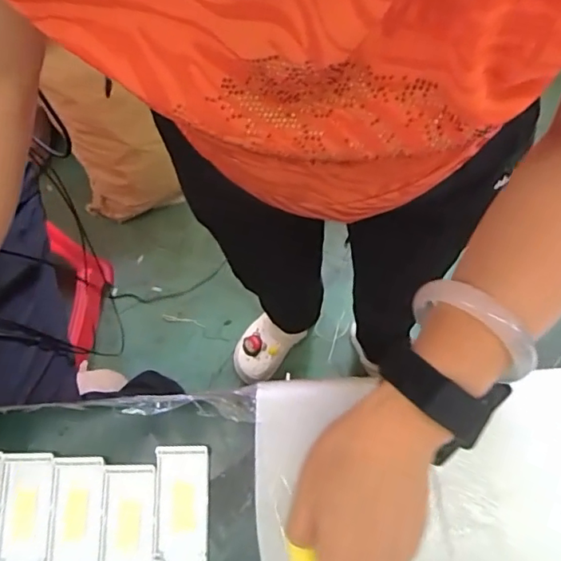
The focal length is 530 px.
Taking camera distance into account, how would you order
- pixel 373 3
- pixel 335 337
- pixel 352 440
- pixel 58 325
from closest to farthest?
pixel 373 3 < pixel 352 440 < pixel 58 325 < pixel 335 337

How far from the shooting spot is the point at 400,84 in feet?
0.806

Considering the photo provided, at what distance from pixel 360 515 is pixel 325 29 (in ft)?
0.776

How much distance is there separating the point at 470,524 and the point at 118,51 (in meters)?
0.373

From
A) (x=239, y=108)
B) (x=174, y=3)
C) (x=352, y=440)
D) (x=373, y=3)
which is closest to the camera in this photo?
(x=373, y=3)

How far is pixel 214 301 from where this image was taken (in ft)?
3.996

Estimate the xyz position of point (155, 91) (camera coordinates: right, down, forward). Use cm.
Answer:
(-6.0, -9.0, 25.2)

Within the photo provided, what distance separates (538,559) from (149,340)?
0.923m

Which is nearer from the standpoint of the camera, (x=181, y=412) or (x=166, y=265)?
(x=181, y=412)

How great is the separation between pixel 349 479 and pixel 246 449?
138 mm

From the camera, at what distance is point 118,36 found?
237mm

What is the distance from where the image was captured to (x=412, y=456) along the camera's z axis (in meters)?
0.285

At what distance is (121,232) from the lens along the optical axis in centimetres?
125.9

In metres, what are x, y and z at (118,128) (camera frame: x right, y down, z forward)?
(-0.320, -0.301, 1.040)

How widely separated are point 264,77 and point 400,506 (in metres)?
0.228

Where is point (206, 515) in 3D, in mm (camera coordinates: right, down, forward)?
(-55, 174, 388)

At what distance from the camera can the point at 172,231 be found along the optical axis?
1.259 meters

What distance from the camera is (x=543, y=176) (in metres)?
0.301

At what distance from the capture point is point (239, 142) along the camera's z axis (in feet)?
0.895

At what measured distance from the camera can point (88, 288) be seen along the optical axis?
3.653ft

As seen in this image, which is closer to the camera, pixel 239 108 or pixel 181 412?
pixel 239 108

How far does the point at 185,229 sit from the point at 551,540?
3.348ft

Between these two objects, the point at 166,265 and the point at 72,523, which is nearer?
the point at 72,523
